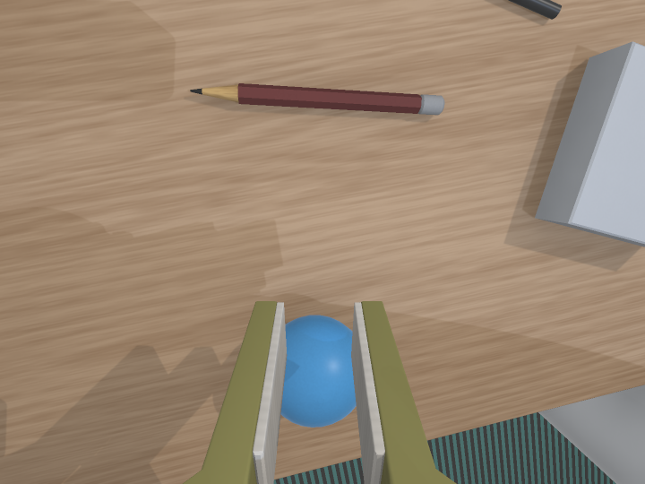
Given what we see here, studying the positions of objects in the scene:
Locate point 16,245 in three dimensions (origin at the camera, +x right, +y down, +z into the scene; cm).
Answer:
(-12.3, 0.1, 14.6)

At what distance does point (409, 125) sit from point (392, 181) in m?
0.025

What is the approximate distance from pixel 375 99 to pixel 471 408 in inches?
6.22

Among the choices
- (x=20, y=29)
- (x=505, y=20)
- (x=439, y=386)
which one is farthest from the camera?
(x=439, y=386)

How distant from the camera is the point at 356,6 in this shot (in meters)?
0.145

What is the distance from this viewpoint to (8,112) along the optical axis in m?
0.137

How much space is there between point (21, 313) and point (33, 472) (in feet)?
0.250

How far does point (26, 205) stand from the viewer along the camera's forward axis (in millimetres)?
144

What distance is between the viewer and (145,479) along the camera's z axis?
0.171 meters

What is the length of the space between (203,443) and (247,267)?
0.289 ft

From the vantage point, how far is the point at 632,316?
0.188 m

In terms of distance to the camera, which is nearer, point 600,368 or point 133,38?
point 133,38

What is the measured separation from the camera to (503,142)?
163 mm

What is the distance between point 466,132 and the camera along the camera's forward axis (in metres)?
0.160

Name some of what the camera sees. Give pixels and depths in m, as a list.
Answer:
- box (603,151): 0.146 m
- ball (318,372): 0.128 m
- pencil (327,99): 0.143 m

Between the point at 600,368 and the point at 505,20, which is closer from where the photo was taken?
the point at 505,20

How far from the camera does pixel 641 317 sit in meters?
0.189

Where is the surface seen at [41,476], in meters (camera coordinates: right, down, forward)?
(-0.128, 0.106, 0.165)
